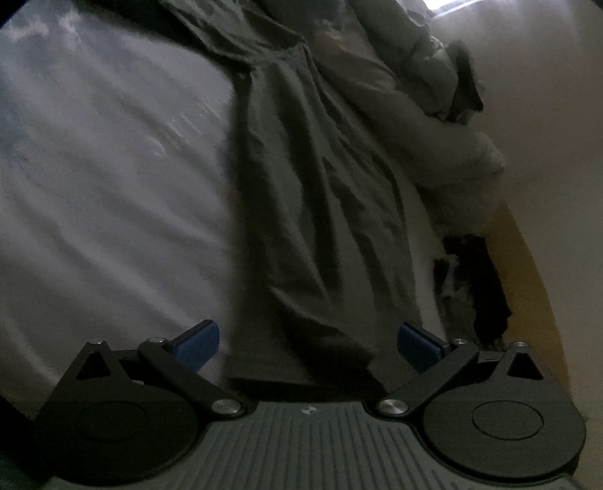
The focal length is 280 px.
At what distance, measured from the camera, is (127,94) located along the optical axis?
16.4 cm

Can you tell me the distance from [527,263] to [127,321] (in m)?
1.45

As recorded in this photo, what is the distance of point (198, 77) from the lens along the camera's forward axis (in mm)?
242

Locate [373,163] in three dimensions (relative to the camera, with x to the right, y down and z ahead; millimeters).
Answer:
(150, -218, 623)

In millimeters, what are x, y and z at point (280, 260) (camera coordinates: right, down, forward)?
(-23, 3, 230)

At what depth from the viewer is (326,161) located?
35.9 centimetres

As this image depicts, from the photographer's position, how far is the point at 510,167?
50.25 inches

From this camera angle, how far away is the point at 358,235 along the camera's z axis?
0.37 m

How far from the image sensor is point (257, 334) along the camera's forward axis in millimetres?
201

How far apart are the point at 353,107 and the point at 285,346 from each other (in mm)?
697

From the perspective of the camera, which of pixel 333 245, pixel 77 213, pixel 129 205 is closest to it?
pixel 77 213

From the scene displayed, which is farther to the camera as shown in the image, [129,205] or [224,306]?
[224,306]

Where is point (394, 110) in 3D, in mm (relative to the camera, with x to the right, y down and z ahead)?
(236, -403, 682)

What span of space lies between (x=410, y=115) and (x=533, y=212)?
1.07 metres

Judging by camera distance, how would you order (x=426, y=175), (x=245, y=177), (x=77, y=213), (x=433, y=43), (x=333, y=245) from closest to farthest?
(x=77, y=213) → (x=245, y=177) → (x=333, y=245) → (x=433, y=43) → (x=426, y=175)

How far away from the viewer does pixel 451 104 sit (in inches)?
28.17

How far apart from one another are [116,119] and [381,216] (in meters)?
0.44

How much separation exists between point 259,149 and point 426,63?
0.71 m

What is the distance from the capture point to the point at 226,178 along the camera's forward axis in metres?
0.23

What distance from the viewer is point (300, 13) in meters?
0.49

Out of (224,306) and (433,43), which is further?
(433,43)

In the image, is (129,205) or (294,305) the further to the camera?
(294,305)

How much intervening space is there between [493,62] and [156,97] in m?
1.44
